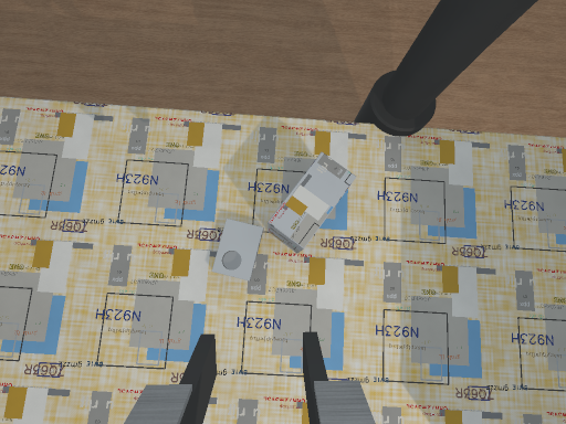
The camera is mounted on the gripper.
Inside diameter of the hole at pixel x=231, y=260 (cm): 2.4 cm
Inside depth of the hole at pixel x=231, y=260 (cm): 1.1 cm
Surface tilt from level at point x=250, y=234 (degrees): 0 degrees
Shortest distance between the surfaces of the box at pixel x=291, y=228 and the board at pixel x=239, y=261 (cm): 0.7 cm
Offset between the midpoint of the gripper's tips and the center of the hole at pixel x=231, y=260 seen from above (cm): 6.8 cm
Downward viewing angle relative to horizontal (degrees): 80 degrees
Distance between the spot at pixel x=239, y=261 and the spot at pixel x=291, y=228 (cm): 11.0 cm
